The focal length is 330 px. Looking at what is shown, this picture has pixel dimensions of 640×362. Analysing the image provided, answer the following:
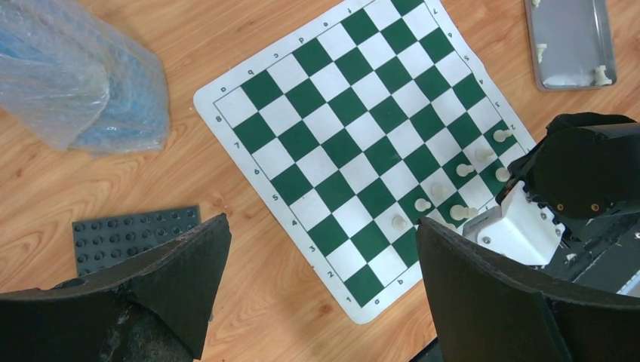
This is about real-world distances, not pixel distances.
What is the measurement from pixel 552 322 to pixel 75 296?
89 mm

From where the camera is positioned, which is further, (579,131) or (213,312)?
(213,312)

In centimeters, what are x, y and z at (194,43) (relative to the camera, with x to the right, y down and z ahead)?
(-15.3, -16.5, 37.8)

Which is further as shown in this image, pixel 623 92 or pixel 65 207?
pixel 623 92

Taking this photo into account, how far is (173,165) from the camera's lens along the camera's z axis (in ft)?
1.200

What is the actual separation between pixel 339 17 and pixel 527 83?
10.65 inches

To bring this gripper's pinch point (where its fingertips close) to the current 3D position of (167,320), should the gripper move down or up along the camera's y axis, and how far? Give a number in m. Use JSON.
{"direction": "down", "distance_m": 0.020}

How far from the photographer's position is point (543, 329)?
6.4cm

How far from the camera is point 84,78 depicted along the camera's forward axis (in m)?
0.243

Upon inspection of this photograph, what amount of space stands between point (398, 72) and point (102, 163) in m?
0.362

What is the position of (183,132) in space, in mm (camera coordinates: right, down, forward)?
(-162, -59, 370)

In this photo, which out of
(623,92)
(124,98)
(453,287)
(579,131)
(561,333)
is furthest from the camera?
(623,92)

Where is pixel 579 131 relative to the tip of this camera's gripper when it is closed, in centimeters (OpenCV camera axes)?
(15.0, -4.8, 4.0)

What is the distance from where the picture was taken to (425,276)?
0.449 ft

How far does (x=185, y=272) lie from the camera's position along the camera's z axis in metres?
0.101

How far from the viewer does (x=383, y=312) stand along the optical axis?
392 millimetres

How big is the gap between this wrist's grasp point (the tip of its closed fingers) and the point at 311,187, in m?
0.238

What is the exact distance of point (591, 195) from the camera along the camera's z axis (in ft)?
0.615

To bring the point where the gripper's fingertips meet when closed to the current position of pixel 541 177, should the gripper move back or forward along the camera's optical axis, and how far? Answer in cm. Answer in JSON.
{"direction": "forward", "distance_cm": 6.7}

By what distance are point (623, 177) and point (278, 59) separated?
341 mm

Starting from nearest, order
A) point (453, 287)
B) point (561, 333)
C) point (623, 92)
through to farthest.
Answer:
point (561, 333)
point (453, 287)
point (623, 92)

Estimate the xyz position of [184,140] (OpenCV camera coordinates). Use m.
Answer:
(-0.160, -0.050, 0.369)

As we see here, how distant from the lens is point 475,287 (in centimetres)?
9.2

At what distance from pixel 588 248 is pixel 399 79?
346 millimetres

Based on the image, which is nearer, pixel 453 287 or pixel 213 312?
pixel 453 287

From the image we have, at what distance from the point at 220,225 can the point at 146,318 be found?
0.058 metres

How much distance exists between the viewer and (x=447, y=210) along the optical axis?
41.1 cm
